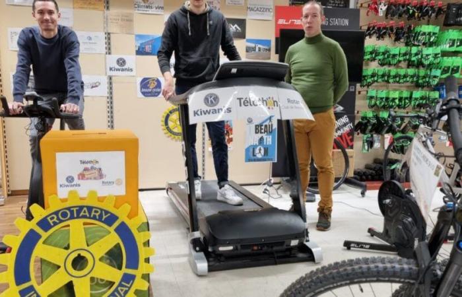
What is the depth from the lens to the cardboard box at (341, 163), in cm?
453.5
